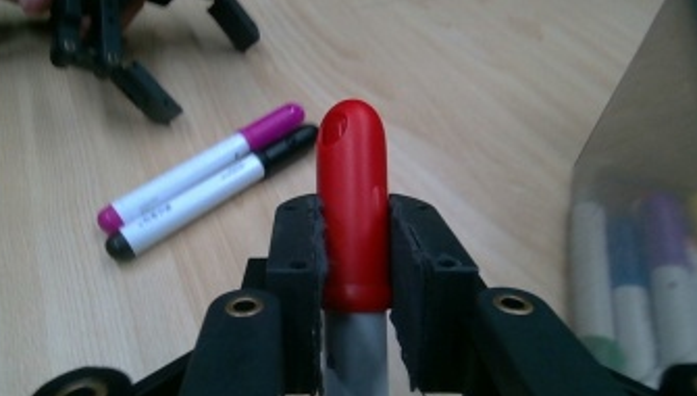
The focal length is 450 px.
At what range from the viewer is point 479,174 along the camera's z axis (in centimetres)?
28.1

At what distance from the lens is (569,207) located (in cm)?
27.1

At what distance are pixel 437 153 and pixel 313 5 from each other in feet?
0.64

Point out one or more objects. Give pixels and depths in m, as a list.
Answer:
- red-capped marker (354,190): 0.112 m

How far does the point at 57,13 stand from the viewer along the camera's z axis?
237 mm

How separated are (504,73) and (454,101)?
0.06 m

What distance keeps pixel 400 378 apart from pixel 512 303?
0.14m

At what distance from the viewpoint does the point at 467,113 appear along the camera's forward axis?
317mm

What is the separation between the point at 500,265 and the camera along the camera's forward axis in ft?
0.79

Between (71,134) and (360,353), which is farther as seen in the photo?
(71,134)

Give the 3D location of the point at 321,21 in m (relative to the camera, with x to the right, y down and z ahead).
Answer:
(-0.023, -0.147, 0.377)

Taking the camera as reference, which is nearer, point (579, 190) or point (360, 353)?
point (360, 353)

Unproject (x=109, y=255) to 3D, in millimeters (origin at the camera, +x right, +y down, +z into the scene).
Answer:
(-114, 27, 207)

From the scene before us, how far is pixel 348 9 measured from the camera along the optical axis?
1.292ft

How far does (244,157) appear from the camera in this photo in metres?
0.26

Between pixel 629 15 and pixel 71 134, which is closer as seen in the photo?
pixel 71 134

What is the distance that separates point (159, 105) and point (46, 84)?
0.336ft

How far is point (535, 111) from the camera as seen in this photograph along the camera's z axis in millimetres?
327
